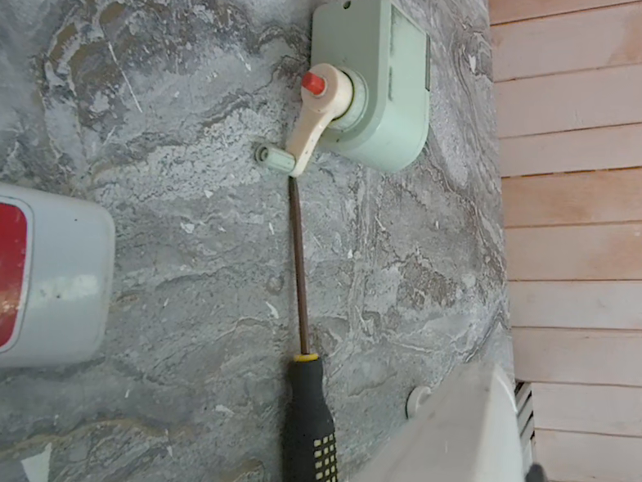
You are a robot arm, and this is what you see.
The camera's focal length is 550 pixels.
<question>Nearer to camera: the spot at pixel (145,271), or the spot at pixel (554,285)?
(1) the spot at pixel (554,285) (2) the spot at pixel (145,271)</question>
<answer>2</answer>
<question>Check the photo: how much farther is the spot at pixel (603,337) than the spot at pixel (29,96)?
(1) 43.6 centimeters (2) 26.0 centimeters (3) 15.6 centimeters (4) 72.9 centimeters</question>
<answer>1</answer>
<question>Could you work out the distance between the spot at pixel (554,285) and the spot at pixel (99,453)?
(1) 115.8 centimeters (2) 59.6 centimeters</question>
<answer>2</answer>
